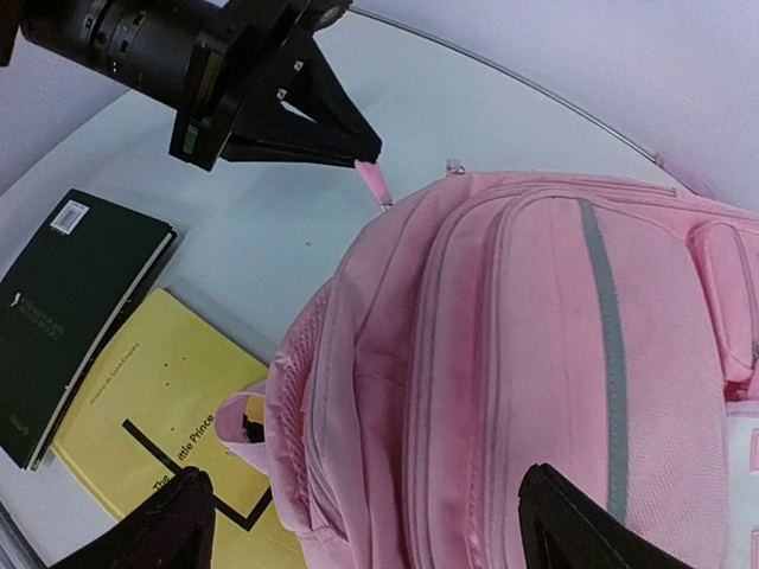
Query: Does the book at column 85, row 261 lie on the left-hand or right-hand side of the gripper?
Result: left
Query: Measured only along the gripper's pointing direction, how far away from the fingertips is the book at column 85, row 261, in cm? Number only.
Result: 19.4
